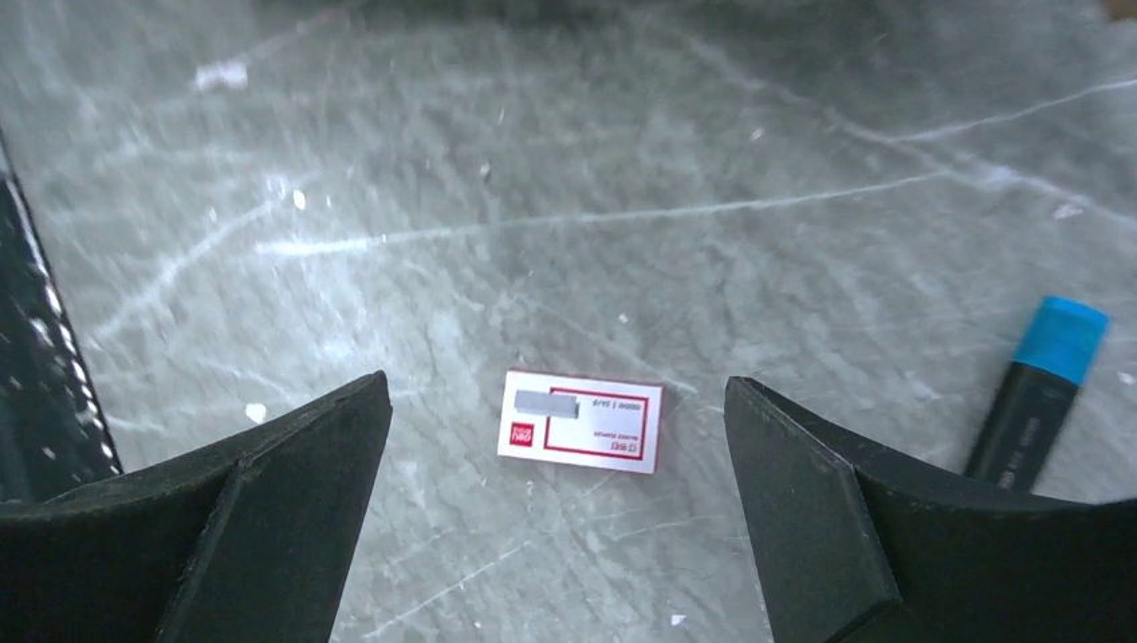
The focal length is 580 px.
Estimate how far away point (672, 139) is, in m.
0.277
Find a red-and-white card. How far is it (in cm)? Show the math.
Location: (578, 421)
Edges: (502, 413), (658, 429)
Size in pixels = sqrt((658 - 502)**2 + (429 - 413)**2) = 157 px
Real size ~ 6.8 cm
Depth = focal length * real size / size in pixels = 580 * 6.8 / 157 = 25.1 cm
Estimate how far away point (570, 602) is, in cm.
25.7
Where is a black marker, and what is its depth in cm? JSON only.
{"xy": [1047, 369], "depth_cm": 23.8}
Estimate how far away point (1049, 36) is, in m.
0.268
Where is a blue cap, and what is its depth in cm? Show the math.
Location: (1063, 335)
Edges: (1048, 370), (1078, 303)
Size in pixels = sqrt((1078 - 1048)**2 + (370 - 303)**2) = 73 px
Real size ~ 3.1 cm
Depth = focal length * real size / size in pixels = 580 * 3.1 / 73 = 24.6 cm
